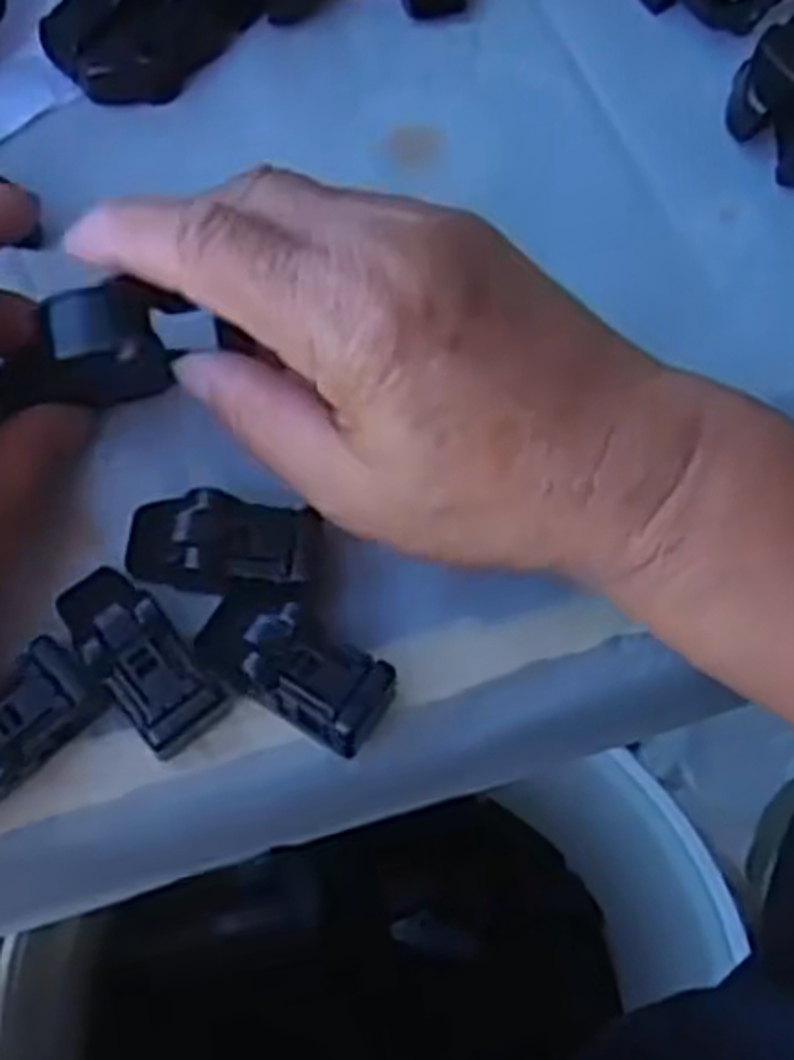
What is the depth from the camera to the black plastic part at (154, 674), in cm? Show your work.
Edges: (77, 582), (199, 735)
Real size across the line of sight ≈ 4.9 cm
Size in pixels = √((199 - 77)² + (735 - 582)²) = 196 px
Focal length ≈ 1270 px
Distance from the camera = focal length × real size / size in pixels = 1270 × 4.9 / 196 = 31.8 cm
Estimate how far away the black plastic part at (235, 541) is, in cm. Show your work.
Edges: (130, 528), (318, 560)
Real size across the line of sight ≈ 4.9 cm
Size in pixels = √((318 - 130)² + (560 - 528)²) = 191 px
Distance from the camera = focal length × real size / size in pixels = 1270 × 4.9 / 191 = 32.6 cm
